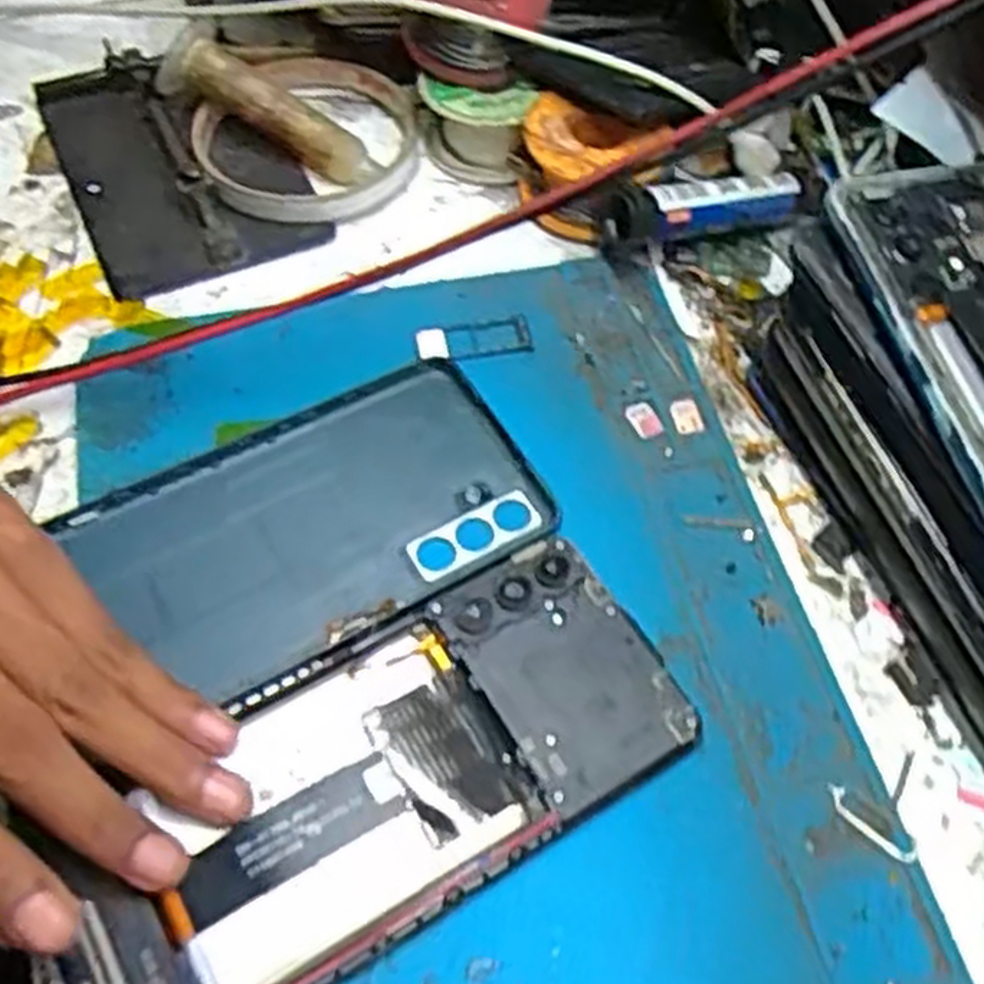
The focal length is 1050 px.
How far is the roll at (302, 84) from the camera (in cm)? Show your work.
Opposite edges: (190, 139), (421, 139)
Physical size ≈ 8.7 cm
Apparent size = 421 - 190 = 231 px
Depth = focal length * physical size / apparent size = 1050 * 8.7 / 231 = 39.5 cm
